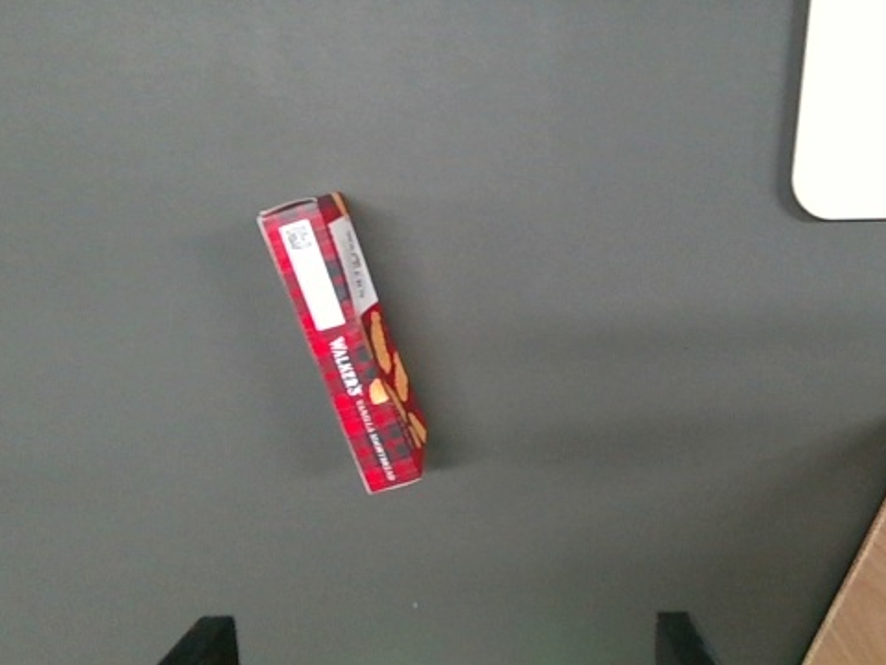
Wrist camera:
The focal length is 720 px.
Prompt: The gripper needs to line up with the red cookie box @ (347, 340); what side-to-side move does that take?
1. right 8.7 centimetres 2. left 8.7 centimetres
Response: 2

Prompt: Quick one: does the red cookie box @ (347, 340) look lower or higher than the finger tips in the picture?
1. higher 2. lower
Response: 1

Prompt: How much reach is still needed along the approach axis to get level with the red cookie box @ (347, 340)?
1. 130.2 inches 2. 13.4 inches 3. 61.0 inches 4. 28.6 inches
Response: 2

